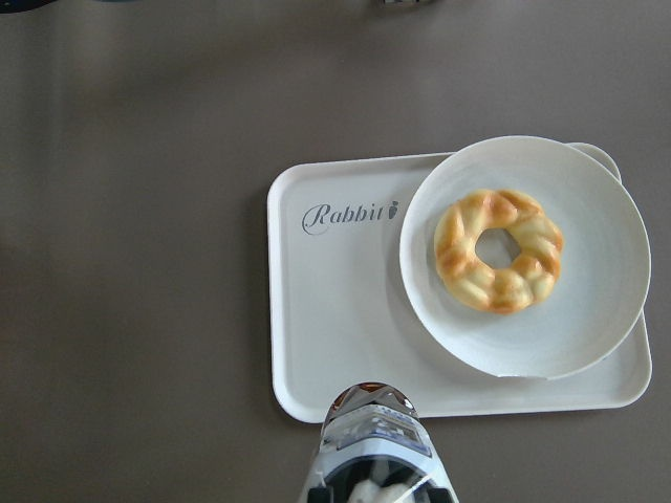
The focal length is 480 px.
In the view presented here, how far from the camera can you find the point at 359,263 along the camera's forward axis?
0.43 metres

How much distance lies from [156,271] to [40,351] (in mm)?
126

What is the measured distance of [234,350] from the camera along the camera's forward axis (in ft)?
1.39

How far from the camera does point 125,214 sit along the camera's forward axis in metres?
0.46

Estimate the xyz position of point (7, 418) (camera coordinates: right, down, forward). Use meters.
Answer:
(-0.292, 0.150, 0.428)

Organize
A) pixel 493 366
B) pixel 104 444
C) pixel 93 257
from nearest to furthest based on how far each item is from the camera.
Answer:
pixel 493 366 → pixel 104 444 → pixel 93 257

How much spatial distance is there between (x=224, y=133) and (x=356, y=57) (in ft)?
0.48

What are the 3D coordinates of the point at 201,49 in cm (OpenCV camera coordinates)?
(-13.4, -19.9, 48.0)

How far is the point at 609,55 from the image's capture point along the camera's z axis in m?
0.45

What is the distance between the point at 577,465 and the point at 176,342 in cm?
34.9

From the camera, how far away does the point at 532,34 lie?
1.500 feet

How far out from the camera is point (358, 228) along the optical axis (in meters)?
0.43

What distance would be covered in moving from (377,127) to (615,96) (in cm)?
21.7

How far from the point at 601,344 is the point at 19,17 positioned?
63.8 centimetres

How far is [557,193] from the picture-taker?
42.0cm

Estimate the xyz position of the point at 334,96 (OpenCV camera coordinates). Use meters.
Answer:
(-0.002, -0.146, 0.460)

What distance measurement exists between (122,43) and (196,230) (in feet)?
0.70

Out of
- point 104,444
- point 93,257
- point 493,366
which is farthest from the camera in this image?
point 93,257

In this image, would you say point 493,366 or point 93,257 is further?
point 93,257

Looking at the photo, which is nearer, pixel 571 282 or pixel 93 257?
pixel 571 282

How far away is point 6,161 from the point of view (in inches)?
18.64

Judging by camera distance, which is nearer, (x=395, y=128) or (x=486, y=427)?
(x=486, y=427)

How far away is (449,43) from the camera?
1.514 feet
